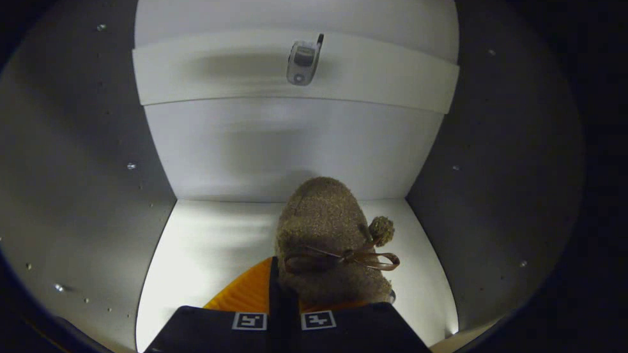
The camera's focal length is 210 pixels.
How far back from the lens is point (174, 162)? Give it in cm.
Approximately 19.9 cm.

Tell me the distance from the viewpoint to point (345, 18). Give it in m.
Approximately 0.126 m.

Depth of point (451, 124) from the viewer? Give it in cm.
Approximately 19.8 cm.

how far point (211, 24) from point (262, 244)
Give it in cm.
Approximately 24.4 cm.

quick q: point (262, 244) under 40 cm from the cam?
Yes.

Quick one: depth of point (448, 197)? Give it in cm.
Approximately 20.9 cm.

